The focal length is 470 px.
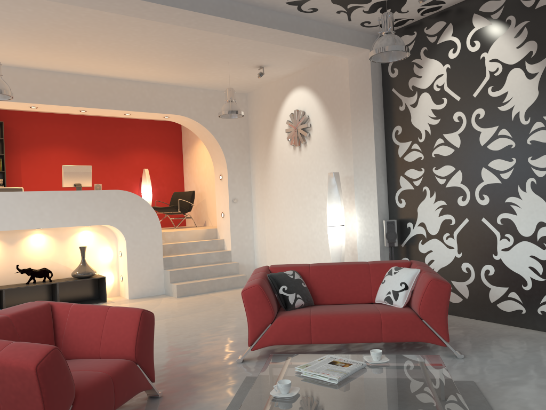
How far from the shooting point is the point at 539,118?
4.57 m

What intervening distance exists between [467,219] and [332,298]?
1843mm

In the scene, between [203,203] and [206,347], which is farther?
[203,203]

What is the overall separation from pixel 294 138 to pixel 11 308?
205 inches

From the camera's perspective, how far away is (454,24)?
529cm

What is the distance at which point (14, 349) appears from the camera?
2.42 m

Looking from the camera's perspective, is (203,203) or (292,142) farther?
(203,203)

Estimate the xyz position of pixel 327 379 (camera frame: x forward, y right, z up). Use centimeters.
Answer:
(281, 32, -103)

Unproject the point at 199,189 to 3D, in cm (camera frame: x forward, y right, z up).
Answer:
(1067, -165, 34)

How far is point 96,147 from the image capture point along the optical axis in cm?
1021

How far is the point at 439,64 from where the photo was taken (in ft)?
17.9

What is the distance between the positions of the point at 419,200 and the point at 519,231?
1.25 meters

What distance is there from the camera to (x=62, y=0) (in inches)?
168

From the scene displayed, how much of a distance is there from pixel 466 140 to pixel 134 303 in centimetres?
513

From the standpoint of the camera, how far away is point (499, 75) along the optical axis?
4.88m

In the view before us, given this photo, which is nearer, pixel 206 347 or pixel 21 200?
pixel 206 347

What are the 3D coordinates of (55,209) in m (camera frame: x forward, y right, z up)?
(6.92, -3.19, -0.06)

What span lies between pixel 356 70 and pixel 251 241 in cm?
385

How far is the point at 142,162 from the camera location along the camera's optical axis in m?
10.8

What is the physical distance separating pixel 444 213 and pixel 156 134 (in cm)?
744

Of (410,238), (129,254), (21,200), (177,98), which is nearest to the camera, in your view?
(410,238)

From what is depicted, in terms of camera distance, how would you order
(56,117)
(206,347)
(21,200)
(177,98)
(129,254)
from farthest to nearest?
(56,117) → (177,98) → (129,254) → (21,200) → (206,347)

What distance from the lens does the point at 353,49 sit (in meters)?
6.04
